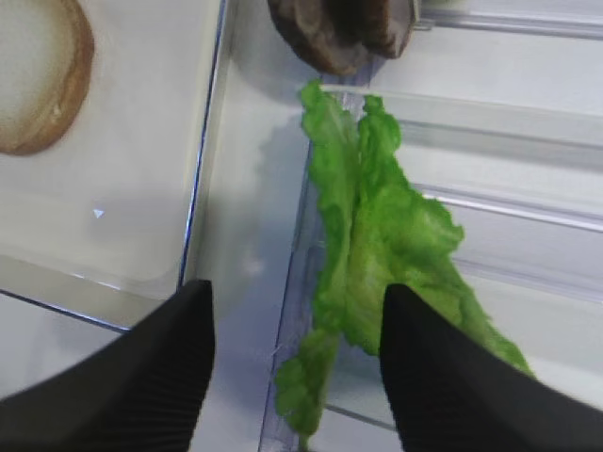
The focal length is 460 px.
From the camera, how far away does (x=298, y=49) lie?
0.151 metres

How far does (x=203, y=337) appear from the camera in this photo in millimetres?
110

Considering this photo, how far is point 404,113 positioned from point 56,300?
0.203m

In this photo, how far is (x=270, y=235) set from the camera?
22.3 cm

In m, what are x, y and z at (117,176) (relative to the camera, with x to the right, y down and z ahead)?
(-0.099, -0.019, 0.245)

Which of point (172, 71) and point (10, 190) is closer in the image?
point (172, 71)

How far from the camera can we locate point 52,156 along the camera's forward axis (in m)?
0.256

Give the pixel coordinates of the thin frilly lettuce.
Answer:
(330, 216)

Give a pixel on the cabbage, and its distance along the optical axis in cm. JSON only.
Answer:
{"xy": [414, 245], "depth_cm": 11.5}

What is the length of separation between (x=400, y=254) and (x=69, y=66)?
199 millimetres

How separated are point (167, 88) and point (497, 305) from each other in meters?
0.185

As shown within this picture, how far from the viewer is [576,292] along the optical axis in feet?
0.610

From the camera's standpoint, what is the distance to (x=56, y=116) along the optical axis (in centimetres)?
23.8

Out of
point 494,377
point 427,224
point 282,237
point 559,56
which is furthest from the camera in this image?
point 282,237

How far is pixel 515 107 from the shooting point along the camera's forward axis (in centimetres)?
18.9

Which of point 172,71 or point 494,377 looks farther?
point 172,71

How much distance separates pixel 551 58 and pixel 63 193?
0.810 ft

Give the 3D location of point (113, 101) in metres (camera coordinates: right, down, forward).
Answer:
(-0.100, -0.058, 0.243)

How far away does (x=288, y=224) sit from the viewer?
220 mm
